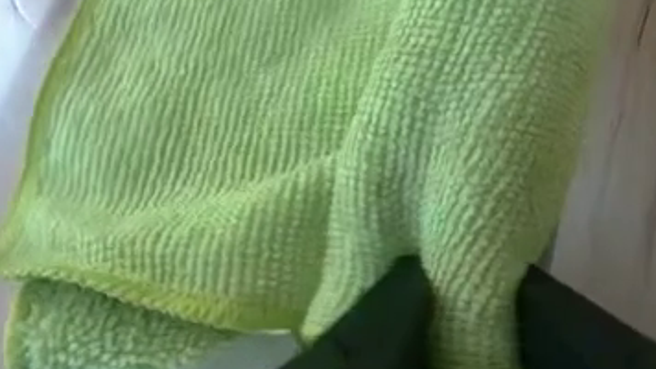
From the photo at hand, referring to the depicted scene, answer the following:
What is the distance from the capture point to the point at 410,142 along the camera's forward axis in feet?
0.318

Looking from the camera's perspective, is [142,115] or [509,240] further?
[142,115]

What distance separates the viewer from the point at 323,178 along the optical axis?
0.111m

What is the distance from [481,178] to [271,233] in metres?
0.040

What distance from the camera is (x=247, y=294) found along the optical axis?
10.8 centimetres

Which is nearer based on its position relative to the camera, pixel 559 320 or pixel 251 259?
pixel 559 320

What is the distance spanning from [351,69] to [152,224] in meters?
0.048

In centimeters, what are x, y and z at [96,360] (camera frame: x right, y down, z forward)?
(-4.1, 3.1, 11.3)

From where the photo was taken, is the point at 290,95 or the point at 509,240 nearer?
the point at 509,240

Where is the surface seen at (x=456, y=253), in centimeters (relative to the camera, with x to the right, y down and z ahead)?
(1.9, 1.0, 8.9)

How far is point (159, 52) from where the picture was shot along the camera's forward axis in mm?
130

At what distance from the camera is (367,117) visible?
0.101 metres

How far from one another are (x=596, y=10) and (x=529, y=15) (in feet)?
0.048

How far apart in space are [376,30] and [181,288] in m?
0.061

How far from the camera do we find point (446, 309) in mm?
88

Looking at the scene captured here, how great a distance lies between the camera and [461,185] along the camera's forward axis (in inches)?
3.56

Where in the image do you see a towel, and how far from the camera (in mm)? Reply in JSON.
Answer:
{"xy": [461, 249], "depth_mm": 88}

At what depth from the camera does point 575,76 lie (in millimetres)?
95
